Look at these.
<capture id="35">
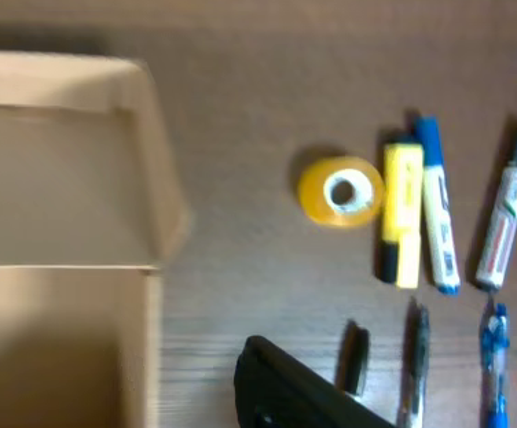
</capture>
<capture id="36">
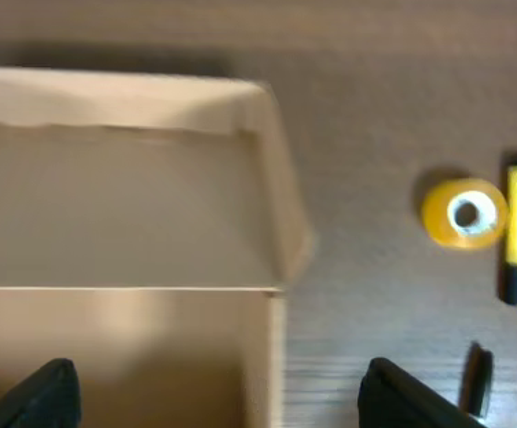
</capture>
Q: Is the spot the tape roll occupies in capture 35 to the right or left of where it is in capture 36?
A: left
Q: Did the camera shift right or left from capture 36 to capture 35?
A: right
